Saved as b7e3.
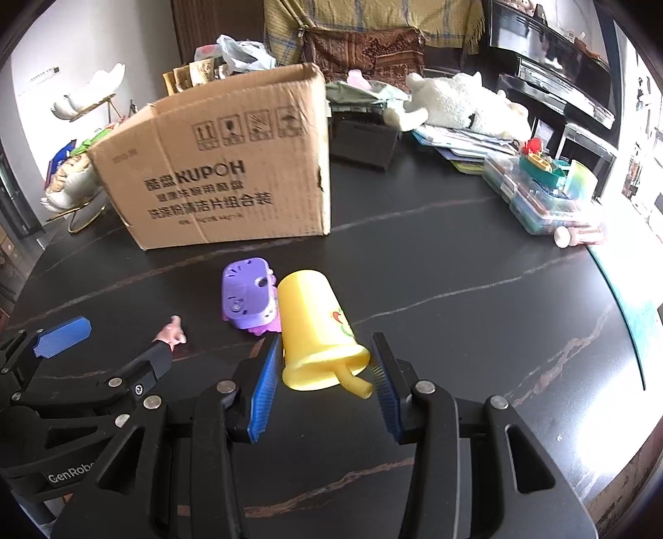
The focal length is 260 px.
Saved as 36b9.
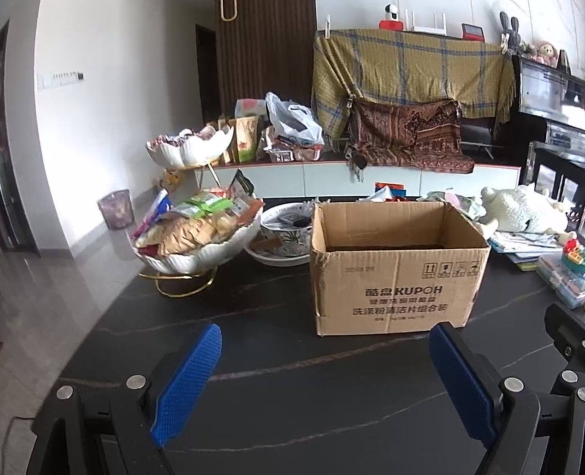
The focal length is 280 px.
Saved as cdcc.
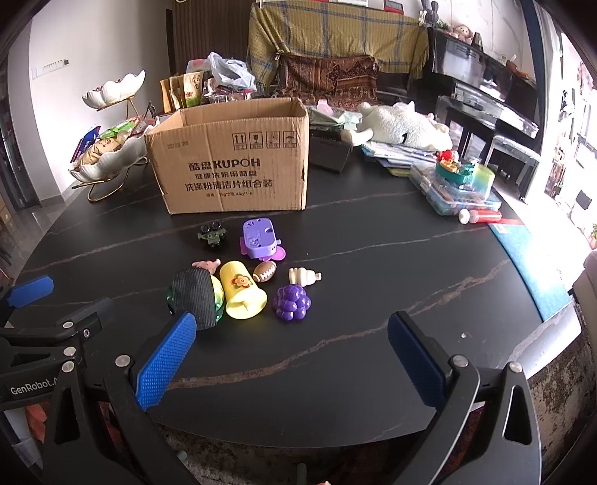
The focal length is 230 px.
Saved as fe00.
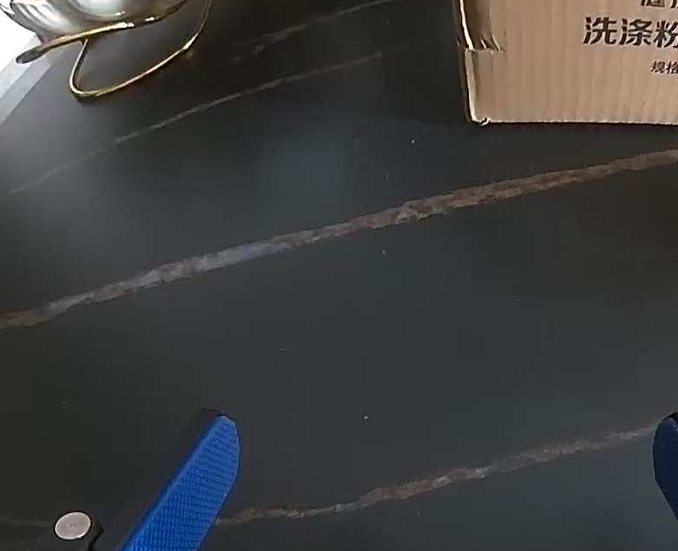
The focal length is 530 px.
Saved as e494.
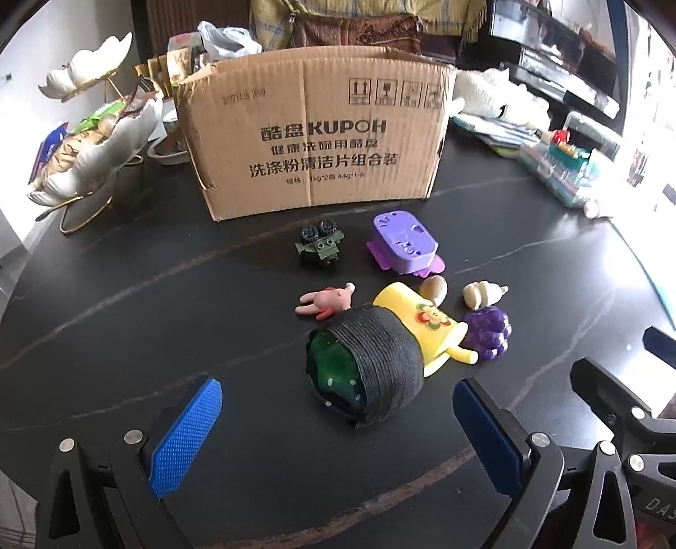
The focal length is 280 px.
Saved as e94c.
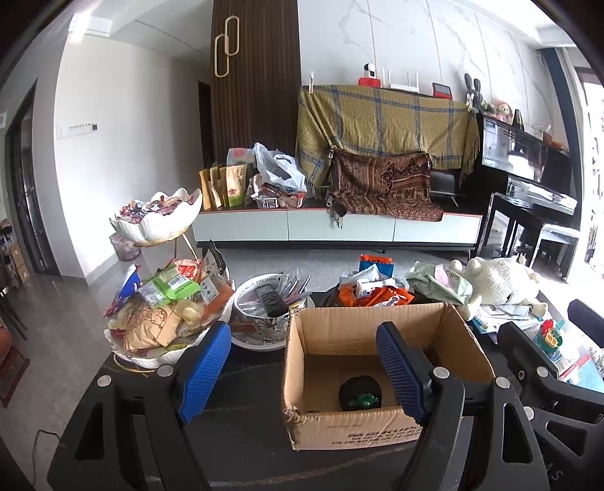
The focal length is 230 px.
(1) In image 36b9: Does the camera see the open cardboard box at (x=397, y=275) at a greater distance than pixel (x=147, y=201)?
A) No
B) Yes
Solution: A
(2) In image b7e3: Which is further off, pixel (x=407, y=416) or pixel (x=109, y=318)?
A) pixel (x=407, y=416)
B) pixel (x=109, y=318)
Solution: B
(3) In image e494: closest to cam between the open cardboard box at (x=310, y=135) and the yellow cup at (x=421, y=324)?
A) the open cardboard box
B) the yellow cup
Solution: B
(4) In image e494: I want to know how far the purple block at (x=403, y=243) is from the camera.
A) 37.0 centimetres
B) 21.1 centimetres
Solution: B
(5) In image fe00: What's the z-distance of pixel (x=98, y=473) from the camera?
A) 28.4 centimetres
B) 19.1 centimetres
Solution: B
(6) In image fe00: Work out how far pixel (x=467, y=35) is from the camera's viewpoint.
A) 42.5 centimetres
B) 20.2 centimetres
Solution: B
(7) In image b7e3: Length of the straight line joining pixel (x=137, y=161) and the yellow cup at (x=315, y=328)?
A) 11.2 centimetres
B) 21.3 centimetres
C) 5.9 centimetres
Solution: B
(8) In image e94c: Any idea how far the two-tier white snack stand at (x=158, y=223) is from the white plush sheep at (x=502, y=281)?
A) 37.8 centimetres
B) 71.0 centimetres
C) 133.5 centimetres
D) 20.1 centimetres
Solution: B
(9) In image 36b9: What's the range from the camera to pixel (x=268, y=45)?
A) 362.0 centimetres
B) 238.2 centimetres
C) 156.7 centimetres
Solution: C
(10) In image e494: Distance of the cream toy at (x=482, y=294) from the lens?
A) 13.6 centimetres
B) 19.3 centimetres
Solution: B
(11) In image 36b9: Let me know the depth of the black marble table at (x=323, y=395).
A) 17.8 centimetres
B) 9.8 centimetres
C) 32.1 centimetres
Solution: C
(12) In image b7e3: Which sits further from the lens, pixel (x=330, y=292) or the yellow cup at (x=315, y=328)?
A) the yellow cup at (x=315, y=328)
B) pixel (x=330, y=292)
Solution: B
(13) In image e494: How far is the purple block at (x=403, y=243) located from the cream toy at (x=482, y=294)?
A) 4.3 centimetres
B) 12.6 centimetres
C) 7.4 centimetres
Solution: C
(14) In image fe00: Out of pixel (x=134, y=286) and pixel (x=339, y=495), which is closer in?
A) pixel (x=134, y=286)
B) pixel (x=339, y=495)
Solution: B
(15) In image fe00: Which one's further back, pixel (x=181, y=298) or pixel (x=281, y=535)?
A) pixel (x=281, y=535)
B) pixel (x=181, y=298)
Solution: B
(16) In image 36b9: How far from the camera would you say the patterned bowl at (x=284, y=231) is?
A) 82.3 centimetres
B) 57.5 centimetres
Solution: B
